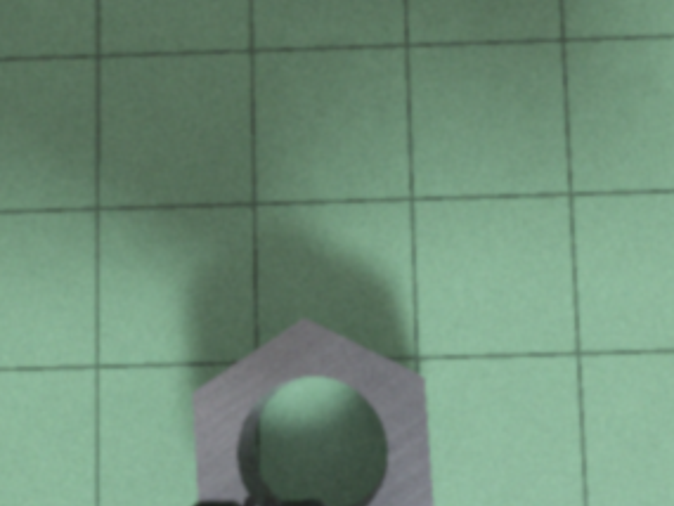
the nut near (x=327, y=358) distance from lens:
14 centimeters
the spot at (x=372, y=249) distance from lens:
16 centimeters
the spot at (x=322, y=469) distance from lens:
16 centimeters
